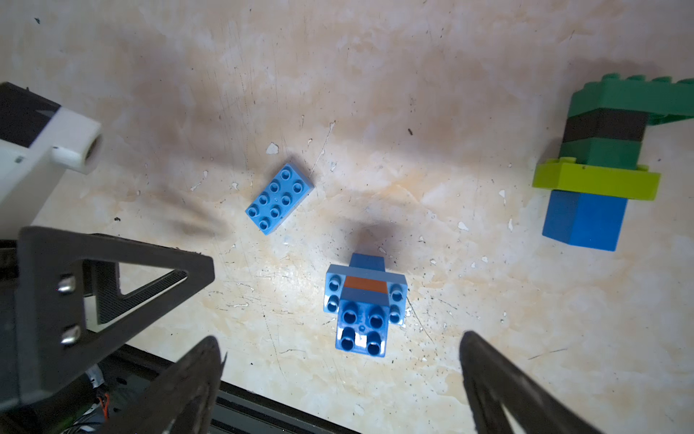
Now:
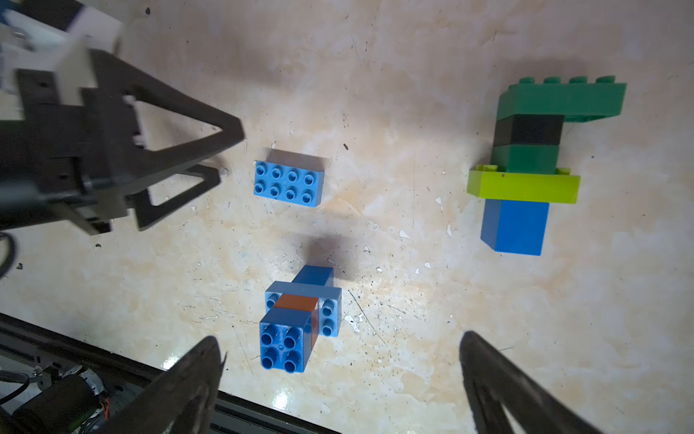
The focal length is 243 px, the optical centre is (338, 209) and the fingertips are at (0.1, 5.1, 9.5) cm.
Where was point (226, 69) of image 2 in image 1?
[289, 42]
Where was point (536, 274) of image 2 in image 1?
[595, 274]
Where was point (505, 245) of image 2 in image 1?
[579, 239]
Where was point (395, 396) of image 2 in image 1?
[438, 398]
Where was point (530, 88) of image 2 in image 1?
[617, 83]
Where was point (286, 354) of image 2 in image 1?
[368, 336]
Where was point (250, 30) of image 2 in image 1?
[320, 3]
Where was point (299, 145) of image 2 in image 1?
[360, 126]
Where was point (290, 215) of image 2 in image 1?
[342, 199]
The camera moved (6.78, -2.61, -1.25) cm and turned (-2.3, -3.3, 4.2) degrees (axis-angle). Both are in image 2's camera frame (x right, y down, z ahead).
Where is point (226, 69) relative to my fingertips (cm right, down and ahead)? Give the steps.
Match in image 1: (289, 42)
Lens distortion: small
With the camera's turn undone = (289, 42) rotated by (2.3, 3.3, -4.2) degrees = (290, 33)
Parallax in x = 290 - 226 = 64 px
Pixels from centre = 290 - 338 = -48 px
Depth = (focal length * move right - pixels from centre * move ahead) / parallax = (243 * 6.78 - (-48) * (-1.25)) / 64 = (1647.54 - 60) / 64 = 1587.54 / 64 = 24.8 cm
Right of the camera: about -11.5 cm
Down from the camera: about -13.3 cm
From the fingertips = (right, down, depth) - fingertips = (-11.5, -13.3, 24.8) - (0.1, 5.1, 9.5) = (-11.6, -18.4, 15.3) cm
Would the fingertips close on that exact spot? no
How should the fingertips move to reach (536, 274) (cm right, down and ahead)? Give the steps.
Match in image 1: (595, 274)
Lens distortion: small
With the camera's turn undone = (595, 274) rotated by (2.3, 3.3, -4.2) degrees = (628, 247)
Parallax in x = 628 - 536 = 92 px
Pixels from centre = 628 - 338 = 290 px
Depth = (focal length * move right - pixels from centre * move ahead) / parallax = (243 * 6.78 - 290 * (-1.25)) / 92 = (1647.54 - (-362.5)) / 92 = 2010.04 / 92 = 21.8 cm
Right of the camera: about 17.8 cm
Down from the camera: about 5.5 cm
From the fingertips = (right, down, depth) - fingertips = (17.8, 5.5, 21.8) - (0.1, 5.1, 9.5) = (17.7, 0.4, 12.3) cm
Would the fingertips close on that exact spot? no
